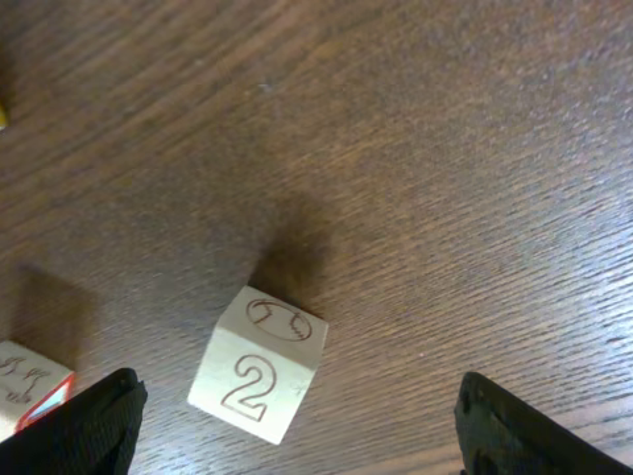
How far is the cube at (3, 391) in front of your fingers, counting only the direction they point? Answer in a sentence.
Along the tool axis, the cube at (3, 391) sits beyond the tool tip by 0.039 metres.
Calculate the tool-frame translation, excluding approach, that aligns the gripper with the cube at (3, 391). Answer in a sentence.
Aligning the claw with the cube at (3, 391) in the gripper's own frame takes 0.102 metres left and 0.039 metres down.
